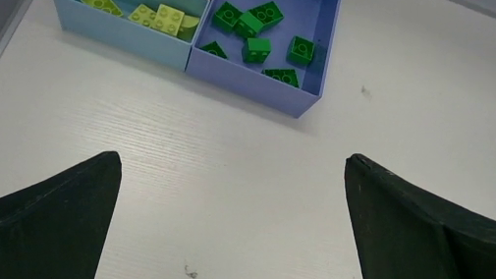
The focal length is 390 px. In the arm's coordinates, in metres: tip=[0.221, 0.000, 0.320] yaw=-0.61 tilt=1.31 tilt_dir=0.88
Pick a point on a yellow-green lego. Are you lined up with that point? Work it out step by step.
Yellow-green lego: pixel (167, 22)
Spot straight below the gripper: (164, 243)
Error right in the picture: about -0.023 m
Error up in the picture: about 0.253 m
Picture right, in the arm's axes = (cos(yaw), sin(yaw)) = (cos(-0.61), sin(-0.61)) = (0.820, -0.573)
Picture up, in the arm's axes = (-sin(yaw), cos(yaw)) = (0.573, 0.820)
Move = error right * picture right + error up * picture up = -0.023 * (0.820, -0.573) + 0.253 * (0.573, 0.820) = (0.126, 0.221) m
New position = tip + move = (0.221, 0.000) + (0.126, 0.221) = (0.347, 0.221) m
Distance to move = sqrt(0.126^2 + 0.221^2) = 0.254 m
Lined up (within 0.02 m)? 0.254 >= 0.02, so no
